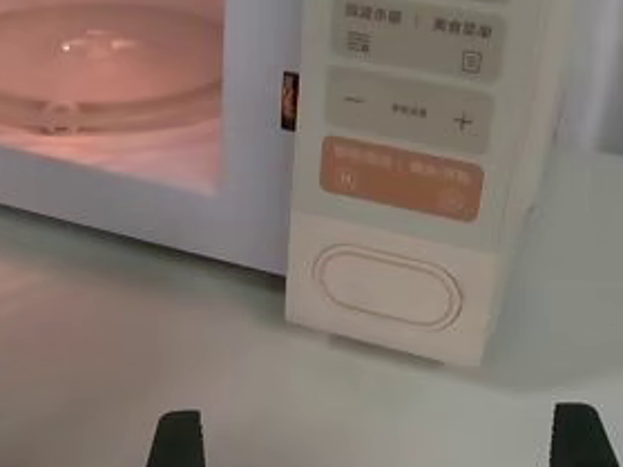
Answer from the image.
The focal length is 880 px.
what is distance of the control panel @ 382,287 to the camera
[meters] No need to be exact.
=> Its depth is about 0.34 meters.
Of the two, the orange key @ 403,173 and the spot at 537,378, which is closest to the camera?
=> The nearer one is the orange key @ 403,173.
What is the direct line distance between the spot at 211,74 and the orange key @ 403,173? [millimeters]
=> About 196 millimeters, straight-line.
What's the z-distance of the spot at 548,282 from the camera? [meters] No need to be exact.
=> It's 0.42 meters away.
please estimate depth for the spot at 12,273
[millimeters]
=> Roughly 398 millimeters.
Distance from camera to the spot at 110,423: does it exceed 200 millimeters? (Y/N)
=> Y
